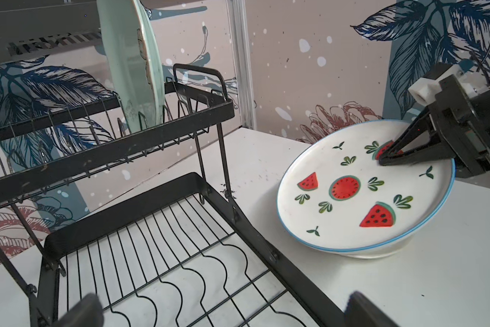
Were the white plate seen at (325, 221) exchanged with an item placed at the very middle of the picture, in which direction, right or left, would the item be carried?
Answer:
Right.
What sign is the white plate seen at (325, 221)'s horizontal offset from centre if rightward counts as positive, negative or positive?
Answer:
Positive.
